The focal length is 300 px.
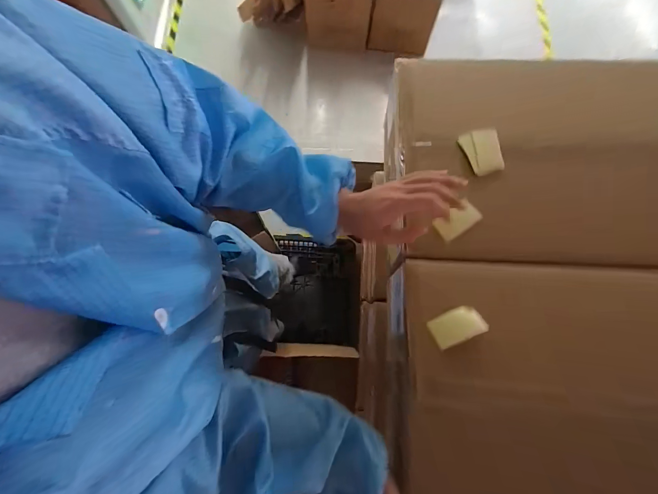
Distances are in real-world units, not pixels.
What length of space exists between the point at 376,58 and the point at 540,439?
6.842 ft

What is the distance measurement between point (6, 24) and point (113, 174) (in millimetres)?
98

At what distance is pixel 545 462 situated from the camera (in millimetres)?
500

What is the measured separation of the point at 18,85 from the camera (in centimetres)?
15.9

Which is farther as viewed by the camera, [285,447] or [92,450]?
[285,447]

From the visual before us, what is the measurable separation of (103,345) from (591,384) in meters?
0.537

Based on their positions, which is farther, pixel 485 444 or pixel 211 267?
pixel 485 444

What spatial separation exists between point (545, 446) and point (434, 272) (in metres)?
0.400

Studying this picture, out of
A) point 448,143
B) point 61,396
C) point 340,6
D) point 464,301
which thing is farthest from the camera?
point 340,6

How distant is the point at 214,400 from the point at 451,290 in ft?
1.102

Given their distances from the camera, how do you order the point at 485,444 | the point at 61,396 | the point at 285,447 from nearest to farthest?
the point at 61,396
the point at 285,447
the point at 485,444

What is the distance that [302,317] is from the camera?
149.8 centimetres

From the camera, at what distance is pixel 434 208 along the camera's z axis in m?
0.353

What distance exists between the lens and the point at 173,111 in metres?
0.315

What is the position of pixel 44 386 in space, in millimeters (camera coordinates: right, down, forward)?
(-175, 86, 182)

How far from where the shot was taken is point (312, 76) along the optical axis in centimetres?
224.8

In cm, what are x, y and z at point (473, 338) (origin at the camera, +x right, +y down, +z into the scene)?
(19.6, 12.4, 40.1)

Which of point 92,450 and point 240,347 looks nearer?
point 92,450

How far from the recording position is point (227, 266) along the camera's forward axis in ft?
1.786

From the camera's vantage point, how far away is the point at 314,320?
1.488m

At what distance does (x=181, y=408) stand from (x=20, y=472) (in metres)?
0.125

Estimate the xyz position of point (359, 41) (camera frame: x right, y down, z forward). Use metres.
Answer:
(0.209, -1.387, 1.993)

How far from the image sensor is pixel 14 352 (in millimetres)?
176
